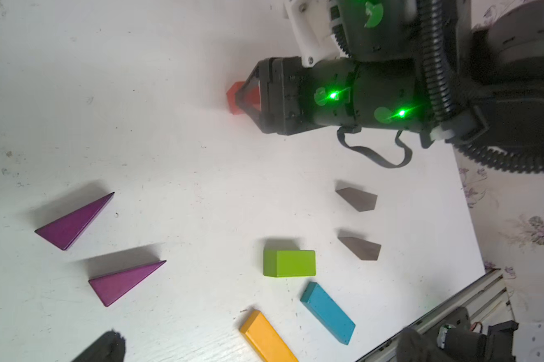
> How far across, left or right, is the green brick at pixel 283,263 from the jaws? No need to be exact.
3 cm right
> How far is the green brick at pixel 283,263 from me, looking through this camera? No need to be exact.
33 cm
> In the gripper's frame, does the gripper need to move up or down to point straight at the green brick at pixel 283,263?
down
